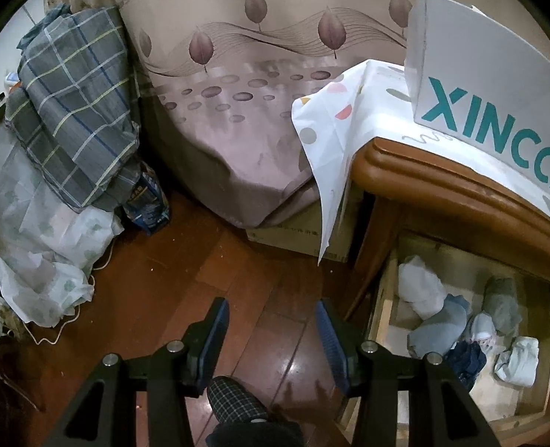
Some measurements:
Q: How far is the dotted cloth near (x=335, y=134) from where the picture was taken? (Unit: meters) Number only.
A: 0.381
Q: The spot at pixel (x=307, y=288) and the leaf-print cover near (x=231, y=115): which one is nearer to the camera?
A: leaf-print cover near (x=231, y=115)
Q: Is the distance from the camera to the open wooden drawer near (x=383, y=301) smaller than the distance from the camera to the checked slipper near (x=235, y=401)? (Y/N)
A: Y
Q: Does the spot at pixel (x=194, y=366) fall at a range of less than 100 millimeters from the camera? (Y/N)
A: Y
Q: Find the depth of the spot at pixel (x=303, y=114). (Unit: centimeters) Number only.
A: 39.3
